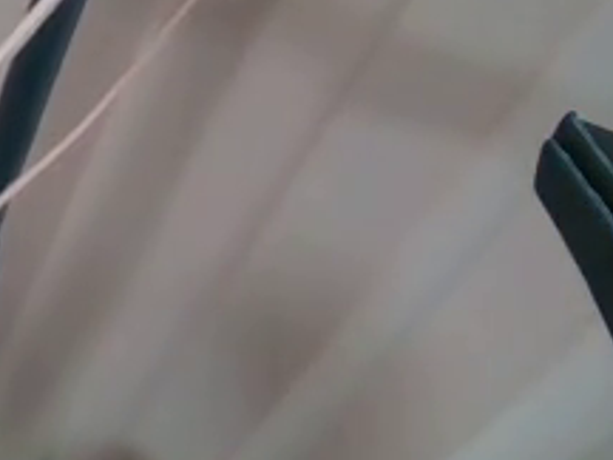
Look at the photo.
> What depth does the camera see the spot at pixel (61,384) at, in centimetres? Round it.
Maybe 106cm.
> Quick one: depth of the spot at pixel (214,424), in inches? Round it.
The spot at pixel (214,424) sits about 44in away.
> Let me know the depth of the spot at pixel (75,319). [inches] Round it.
That's 39in.
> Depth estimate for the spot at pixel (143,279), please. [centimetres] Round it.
Close to 94cm.
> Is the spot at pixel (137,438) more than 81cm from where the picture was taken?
Yes
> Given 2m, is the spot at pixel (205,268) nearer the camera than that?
Yes
